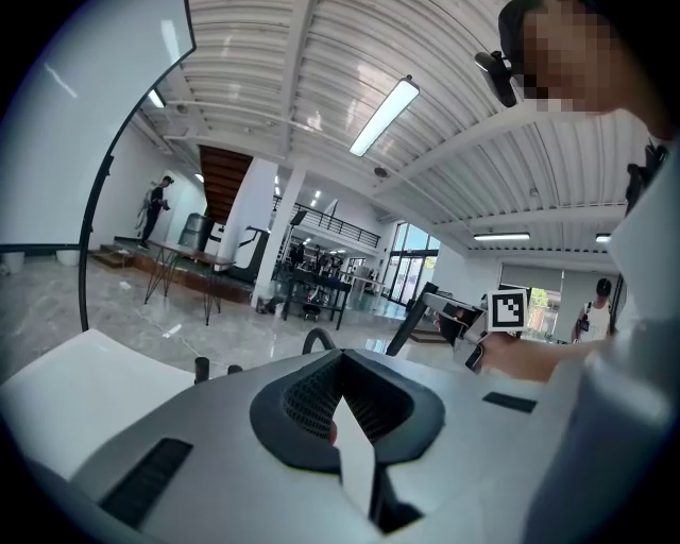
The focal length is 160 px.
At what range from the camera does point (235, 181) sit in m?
3.056

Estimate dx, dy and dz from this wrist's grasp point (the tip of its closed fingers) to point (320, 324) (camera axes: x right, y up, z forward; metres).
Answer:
(-0.370, -0.893, 2.631)

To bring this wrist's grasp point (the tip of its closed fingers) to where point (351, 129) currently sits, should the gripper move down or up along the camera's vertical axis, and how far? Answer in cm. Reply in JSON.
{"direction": "up", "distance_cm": 200.3}

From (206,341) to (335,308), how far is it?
1931 millimetres

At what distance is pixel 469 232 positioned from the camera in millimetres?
3284

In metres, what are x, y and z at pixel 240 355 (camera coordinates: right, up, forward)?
(-0.962, -0.811, 1.291)

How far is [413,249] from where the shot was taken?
15.446ft

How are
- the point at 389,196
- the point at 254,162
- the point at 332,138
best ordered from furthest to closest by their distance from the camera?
1. the point at 389,196
2. the point at 254,162
3. the point at 332,138

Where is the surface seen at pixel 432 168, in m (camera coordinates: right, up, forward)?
(1.393, 1.560, 1.988)

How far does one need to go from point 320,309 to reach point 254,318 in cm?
114.7

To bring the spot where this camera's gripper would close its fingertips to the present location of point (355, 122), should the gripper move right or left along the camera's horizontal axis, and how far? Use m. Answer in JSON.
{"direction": "right", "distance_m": 0.181}

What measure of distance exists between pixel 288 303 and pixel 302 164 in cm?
250.2

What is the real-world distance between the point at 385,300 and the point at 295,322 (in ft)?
11.032

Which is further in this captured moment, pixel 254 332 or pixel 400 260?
pixel 400 260

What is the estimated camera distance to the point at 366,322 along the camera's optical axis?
338.4 cm

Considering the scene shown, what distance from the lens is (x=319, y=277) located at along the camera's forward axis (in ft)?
8.503

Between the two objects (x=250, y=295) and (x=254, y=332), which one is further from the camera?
(x=250, y=295)

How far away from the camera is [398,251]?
4.779m

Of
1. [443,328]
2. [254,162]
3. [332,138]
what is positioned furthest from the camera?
[254,162]

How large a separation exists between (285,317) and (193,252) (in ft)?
5.308

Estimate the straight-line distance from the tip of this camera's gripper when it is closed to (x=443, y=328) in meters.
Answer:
0.282

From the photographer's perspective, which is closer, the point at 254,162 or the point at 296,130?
the point at 296,130

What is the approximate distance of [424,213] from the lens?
3.403 meters

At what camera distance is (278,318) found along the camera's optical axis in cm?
245.1

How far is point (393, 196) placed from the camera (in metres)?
3.191

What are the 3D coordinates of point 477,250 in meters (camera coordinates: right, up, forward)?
(4.118, 0.634, 3.956)

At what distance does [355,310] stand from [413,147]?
3.027 m
